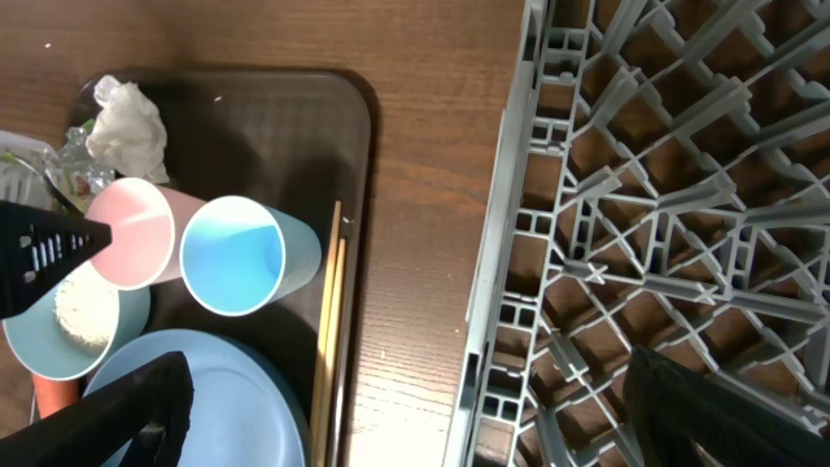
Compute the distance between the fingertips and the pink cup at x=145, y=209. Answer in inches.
Around 11 in
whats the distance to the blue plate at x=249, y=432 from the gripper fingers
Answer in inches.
Around 12 in
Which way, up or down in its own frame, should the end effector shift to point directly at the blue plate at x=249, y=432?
Down
